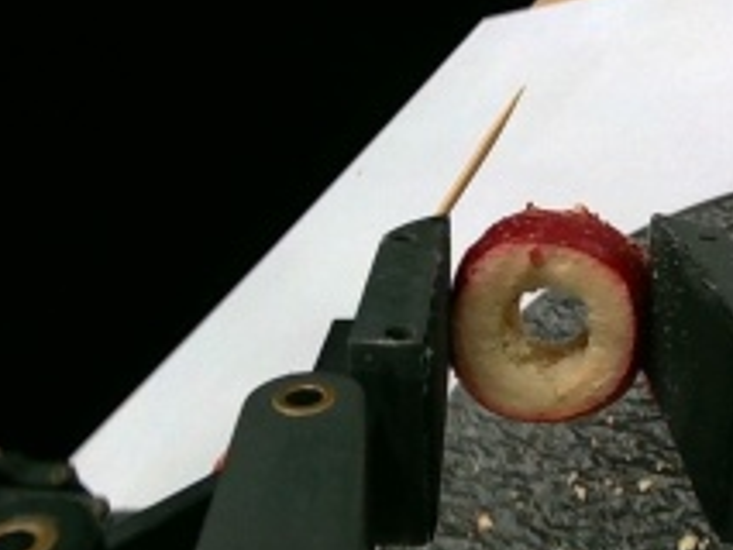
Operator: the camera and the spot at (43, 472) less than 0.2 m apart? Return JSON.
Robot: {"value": false}
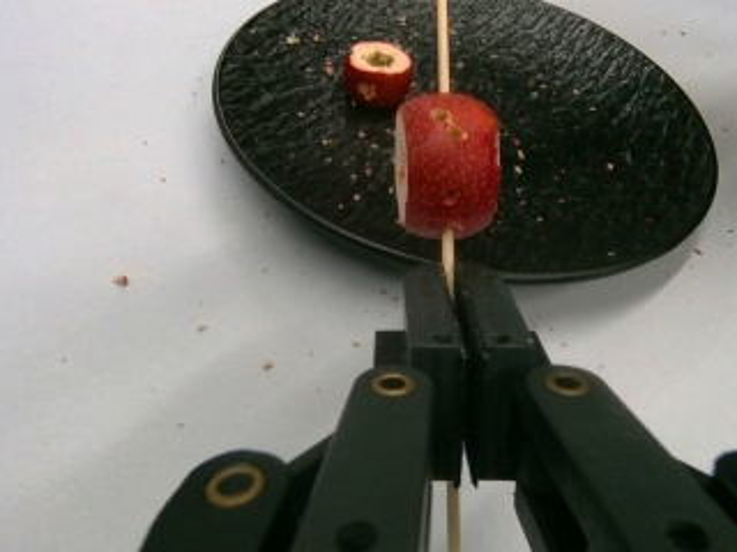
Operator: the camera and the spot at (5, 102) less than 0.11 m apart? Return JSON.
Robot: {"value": false}
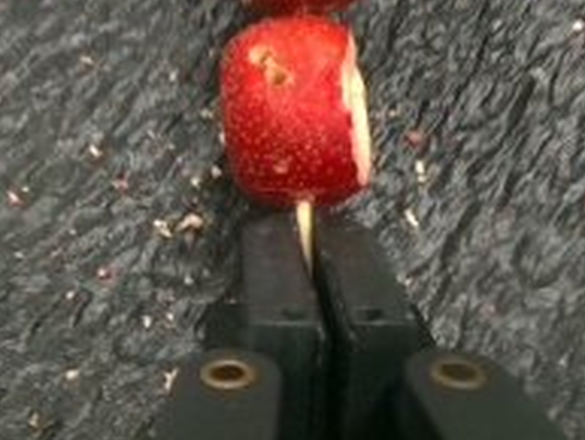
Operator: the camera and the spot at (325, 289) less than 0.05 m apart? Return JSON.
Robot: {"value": false}
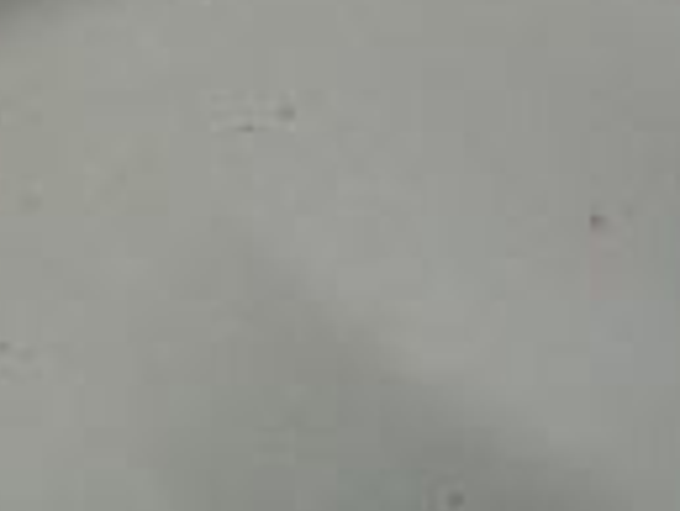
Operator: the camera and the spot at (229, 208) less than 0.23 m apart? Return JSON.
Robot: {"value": true}
